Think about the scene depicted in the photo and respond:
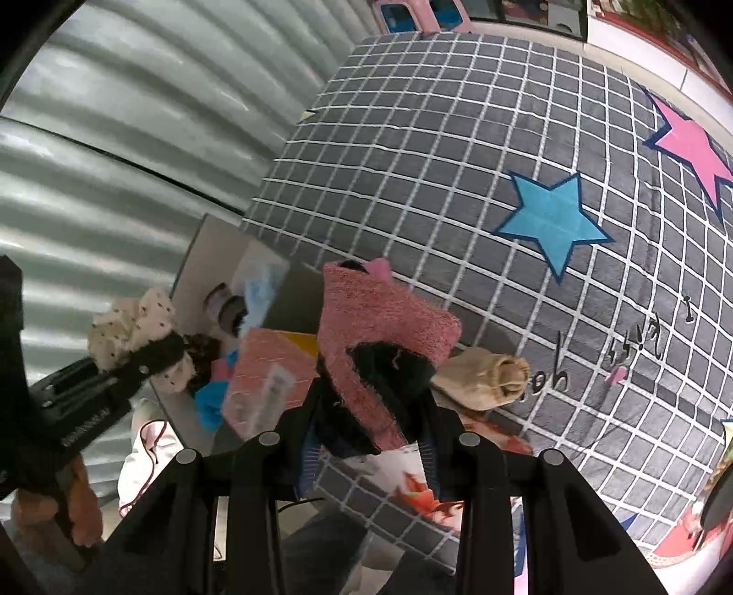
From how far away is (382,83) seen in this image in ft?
1.114

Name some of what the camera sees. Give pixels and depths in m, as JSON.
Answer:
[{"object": "dotted cloth", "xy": [133, 325], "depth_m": 0.133}, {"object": "rolled beige sock", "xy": [485, 375], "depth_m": 0.199}]

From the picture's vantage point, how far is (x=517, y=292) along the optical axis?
0.802ft

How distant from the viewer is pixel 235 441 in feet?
0.852

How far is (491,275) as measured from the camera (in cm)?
25.7

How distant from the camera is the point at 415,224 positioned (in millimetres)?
295

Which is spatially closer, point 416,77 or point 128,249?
point 416,77

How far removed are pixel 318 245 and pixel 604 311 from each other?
0.334 m

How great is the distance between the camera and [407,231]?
0.979ft

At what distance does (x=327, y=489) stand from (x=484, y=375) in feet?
0.761

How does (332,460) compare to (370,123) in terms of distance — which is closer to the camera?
(332,460)

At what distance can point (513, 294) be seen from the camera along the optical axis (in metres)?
0.246

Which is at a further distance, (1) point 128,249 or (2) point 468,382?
(1) point 128,249

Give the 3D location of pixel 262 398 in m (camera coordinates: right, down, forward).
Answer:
(-0.069, 0.055, 0.168)

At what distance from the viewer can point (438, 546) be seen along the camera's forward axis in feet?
0.743

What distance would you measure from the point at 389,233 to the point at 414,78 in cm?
27.2

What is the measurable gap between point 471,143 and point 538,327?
223mm

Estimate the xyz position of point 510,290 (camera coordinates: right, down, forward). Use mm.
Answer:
(136, -21, 248)
